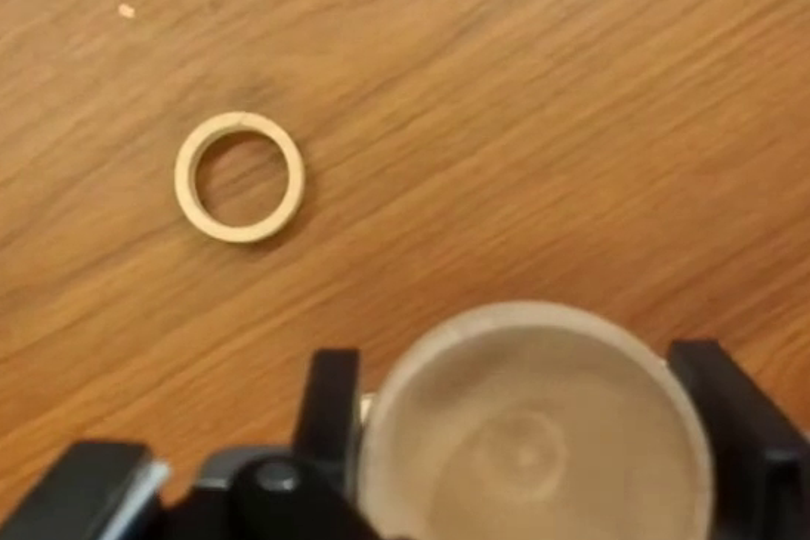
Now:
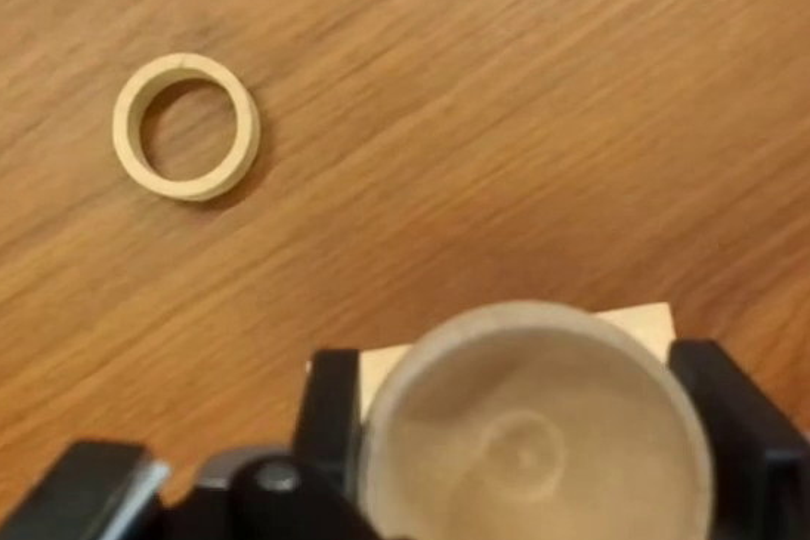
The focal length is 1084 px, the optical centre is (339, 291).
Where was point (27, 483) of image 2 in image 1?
hidden
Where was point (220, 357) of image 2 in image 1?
[264, 383]
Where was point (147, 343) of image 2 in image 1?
[197, 368]
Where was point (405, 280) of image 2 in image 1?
[432, 320]
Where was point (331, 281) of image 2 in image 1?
[366, 319]
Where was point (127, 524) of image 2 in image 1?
on the gripper
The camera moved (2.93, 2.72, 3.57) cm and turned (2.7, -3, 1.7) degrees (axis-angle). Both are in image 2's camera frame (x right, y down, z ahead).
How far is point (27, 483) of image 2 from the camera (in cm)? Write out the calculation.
Match in image 1: hidden, so can't triangulate
Depth ≈ 31.7 cm
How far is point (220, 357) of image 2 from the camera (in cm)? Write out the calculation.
Match in image 1: (264, 383)
Lens distortion: small
Without the rotation = (264, 383) rotated by (-2.7, 3, -1.7) degrees = (324, 436)
Disparity in x = 324 - 220 = 104 px
Pixels from centre = 324 - 339 = -15 px
Depth = (focal length · move right - pixels from centre · move ahead) / disparity = (1084 · 2.93 - (-15) · 3.57) / 104 = (3176.12 - (-53.55)) / 104 = 3229.67 / 104 = 31.1 cm
